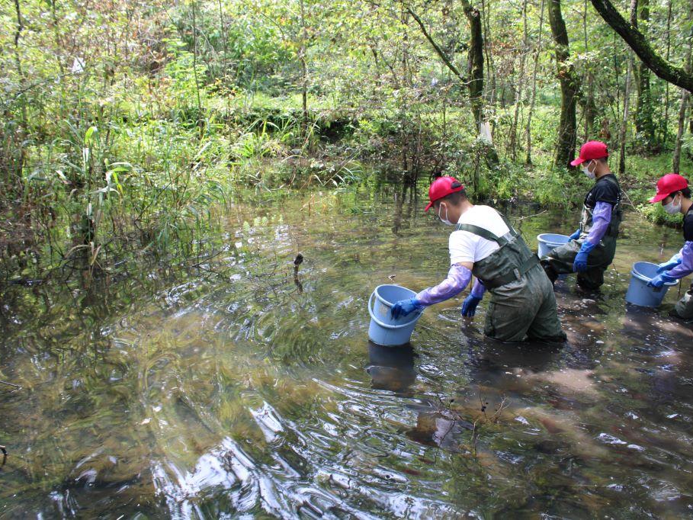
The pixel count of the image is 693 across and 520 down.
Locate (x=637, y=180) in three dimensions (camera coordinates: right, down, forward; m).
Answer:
(6.49, -1.77, 11.24)

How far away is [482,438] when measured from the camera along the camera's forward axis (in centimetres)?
303

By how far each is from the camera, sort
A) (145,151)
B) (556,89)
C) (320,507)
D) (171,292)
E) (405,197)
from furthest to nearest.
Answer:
(556,89)
(405,197)
(145,151)
(171,292)
(320,507)

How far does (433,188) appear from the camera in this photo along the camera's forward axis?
3.96 m

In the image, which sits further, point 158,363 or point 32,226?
point 32,226

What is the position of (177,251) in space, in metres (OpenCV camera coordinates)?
(-2.18, -0.10, 6.68)

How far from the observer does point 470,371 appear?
153 inches

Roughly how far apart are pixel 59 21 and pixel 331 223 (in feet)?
14.8

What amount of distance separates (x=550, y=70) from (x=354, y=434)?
37.7ft

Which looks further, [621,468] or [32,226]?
[32,226]

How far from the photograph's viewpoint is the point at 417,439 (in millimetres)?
3033

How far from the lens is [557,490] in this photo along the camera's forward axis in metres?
2.56

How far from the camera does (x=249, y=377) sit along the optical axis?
3.71m

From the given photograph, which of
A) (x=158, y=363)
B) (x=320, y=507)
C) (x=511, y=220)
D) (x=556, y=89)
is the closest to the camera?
(x=320, y=507)

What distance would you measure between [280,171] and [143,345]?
7253 mm

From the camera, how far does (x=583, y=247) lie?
16.6 ft

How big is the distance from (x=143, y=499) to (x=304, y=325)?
7.48ft

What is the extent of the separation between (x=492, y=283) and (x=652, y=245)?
488cm

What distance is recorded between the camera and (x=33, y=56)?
20.4 feet

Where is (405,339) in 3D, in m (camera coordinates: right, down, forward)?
(0.49, 0.66, 4.22)

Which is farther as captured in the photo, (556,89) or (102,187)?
(556,89)

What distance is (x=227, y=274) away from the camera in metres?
5.88

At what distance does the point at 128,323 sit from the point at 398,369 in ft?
7.97
